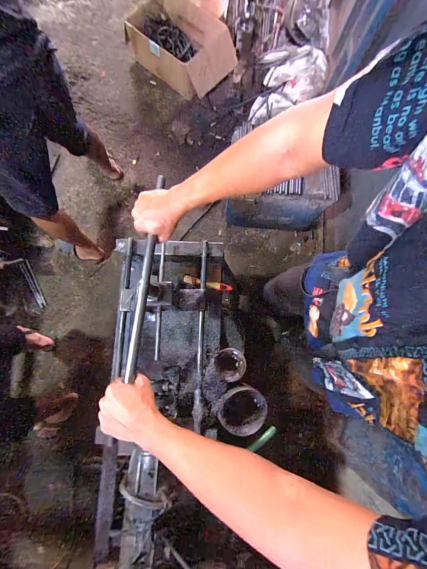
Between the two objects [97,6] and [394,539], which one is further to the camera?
[97,6]

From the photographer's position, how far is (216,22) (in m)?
1.635

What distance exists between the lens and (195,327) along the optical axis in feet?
3.675

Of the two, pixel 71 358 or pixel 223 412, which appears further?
pixel 71 358

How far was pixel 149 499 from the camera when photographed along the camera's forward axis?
0.511 metres

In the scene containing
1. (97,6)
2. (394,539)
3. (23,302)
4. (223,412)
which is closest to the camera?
(394,539)

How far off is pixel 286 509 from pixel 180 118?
6.045 ft

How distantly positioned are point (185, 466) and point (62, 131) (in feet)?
3.605

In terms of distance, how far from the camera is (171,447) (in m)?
0.351

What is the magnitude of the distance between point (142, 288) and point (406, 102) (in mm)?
435

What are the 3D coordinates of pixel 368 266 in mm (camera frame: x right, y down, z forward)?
(191, -22, 314)

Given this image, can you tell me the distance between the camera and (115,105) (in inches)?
66.88

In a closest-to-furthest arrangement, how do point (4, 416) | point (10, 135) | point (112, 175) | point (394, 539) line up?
point (394, 539) < point (10, 135) < point (4, 416) < point (112, 175)

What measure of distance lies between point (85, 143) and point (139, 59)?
3.379 feet

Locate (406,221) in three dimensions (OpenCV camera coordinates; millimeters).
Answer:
(208, -67, 274)

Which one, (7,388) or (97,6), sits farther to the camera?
(97,6)

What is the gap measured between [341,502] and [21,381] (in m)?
1.438

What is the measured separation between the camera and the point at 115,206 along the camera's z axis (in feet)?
4.843

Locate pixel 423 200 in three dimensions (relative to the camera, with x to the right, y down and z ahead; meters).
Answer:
(0.202, -0.080, 0.246)

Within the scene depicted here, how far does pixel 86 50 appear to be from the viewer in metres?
1.825

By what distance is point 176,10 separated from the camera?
158.1 cm

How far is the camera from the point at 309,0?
1818 mm

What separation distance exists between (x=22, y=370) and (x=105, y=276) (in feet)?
1.948
